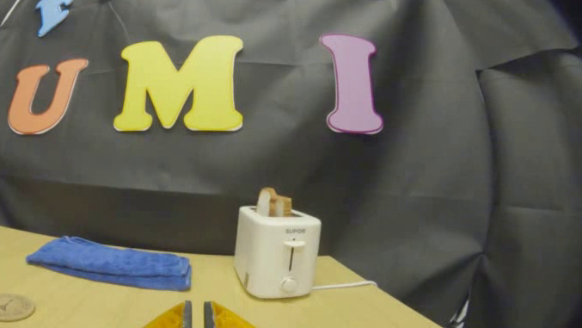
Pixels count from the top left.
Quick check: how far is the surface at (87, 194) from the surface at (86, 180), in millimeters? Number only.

43

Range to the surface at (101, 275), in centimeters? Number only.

38.0

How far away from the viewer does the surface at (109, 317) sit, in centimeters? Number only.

27.1

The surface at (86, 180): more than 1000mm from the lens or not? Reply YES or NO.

NO.

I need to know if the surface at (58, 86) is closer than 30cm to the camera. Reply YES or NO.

NO.

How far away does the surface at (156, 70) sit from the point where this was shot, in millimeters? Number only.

660

